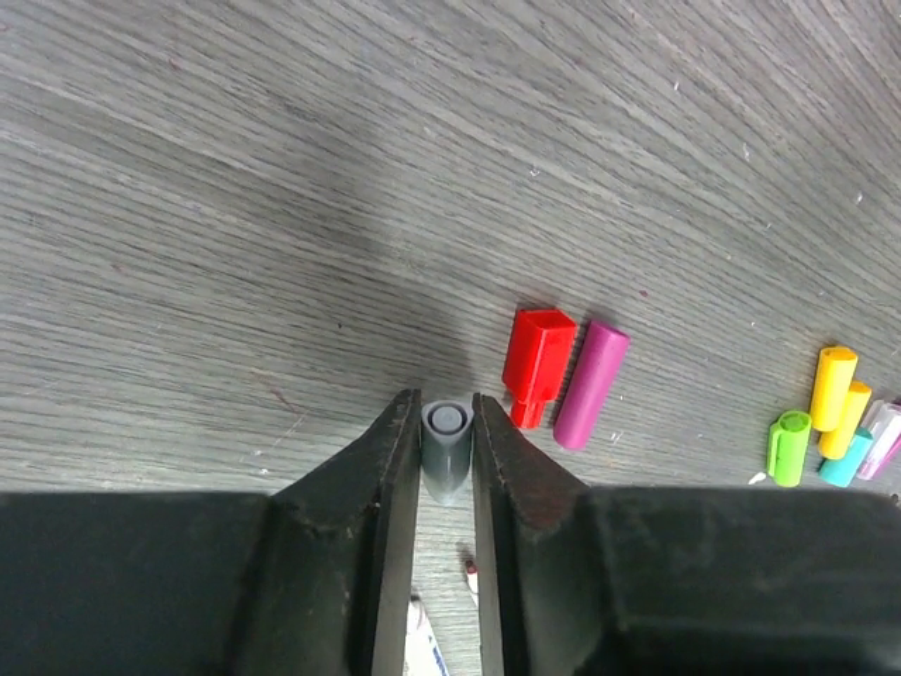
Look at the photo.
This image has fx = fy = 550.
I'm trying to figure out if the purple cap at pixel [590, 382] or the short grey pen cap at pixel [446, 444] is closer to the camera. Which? the short grey pen cap
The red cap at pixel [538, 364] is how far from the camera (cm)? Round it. 15cm
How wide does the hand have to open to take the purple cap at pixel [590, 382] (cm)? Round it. 1cm
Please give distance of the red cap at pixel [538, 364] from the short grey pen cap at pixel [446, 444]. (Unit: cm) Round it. 4cm
